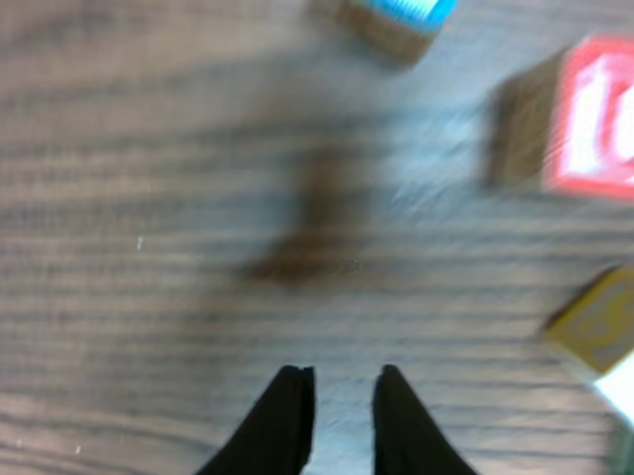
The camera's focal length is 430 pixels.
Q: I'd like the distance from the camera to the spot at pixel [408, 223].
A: About 12.1 cm.
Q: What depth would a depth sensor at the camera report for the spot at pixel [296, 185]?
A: I'd say 12.1 cm.
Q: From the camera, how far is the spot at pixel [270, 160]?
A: Somewhere near 12.1 cm.
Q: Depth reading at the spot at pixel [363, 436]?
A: About 13.0 cm.
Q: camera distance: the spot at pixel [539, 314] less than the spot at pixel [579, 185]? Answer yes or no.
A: no
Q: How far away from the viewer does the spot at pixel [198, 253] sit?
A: 12.6 cm or so.
